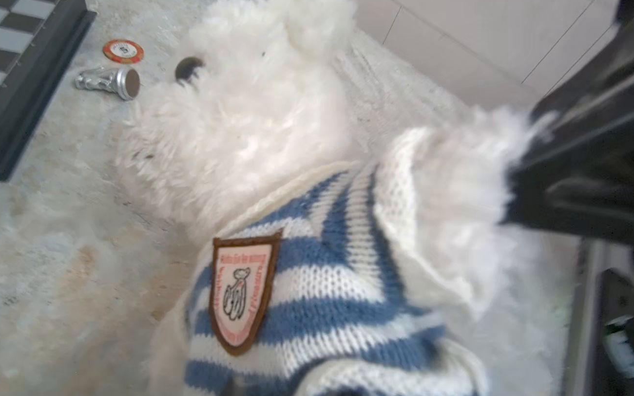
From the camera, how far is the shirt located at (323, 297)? 8.5 centimeters or so.
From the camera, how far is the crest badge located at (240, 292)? 10.4 centimeters or so.
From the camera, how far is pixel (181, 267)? 23.1 centimeters or so.
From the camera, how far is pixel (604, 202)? 9.5 centimeters or so.
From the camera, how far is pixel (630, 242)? 9.7 centimeters or so.
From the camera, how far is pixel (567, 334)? 32.8 centimeters or so.
